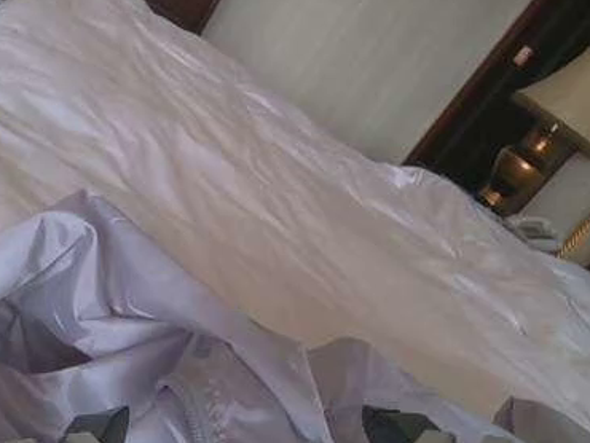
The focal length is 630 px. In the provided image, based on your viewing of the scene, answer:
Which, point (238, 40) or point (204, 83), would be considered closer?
point (204, 83)

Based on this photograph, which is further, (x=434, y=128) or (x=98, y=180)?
(x=434, y=128)

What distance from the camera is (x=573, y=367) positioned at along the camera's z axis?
1.10 m

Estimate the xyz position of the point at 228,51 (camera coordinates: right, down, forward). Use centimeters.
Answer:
(-39.1, -98.1, 372.1)

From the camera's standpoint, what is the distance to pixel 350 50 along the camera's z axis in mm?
3865

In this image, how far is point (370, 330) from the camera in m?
0.74

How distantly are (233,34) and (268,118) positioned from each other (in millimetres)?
2464

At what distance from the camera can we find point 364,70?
3938 millimetres

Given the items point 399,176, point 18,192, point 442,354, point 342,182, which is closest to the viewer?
point 18,192

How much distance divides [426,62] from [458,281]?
3.04 meters

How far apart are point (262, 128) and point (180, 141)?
49.4 centimetres

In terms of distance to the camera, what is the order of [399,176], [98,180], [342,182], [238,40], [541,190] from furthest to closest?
[238,40] → [541,190] → [399,176] → [342,182] → [98,180]

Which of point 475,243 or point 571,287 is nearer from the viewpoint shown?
point 475,243

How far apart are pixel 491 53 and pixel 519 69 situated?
0.602 feet

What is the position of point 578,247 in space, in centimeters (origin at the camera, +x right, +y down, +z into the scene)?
(113.1, 11.3, 269.4)

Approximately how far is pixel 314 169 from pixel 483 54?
10.052 feet

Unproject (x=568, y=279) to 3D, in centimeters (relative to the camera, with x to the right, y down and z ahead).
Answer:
(83.6, 18.5, 204.9)

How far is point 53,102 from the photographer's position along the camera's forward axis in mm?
683

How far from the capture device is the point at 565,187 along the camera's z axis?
9.654ft

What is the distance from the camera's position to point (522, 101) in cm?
281.7

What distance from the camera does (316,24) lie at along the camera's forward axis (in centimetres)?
376.5

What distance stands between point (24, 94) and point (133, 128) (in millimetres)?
143

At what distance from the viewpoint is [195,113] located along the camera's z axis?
3.392 feet
